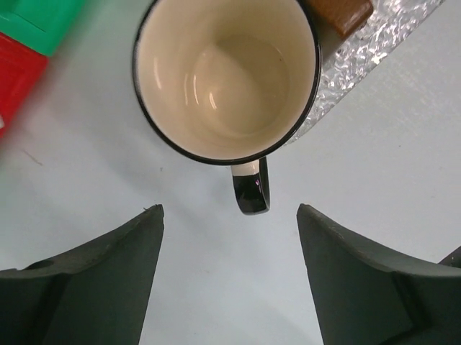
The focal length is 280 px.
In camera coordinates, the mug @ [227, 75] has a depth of twenty centimetres.
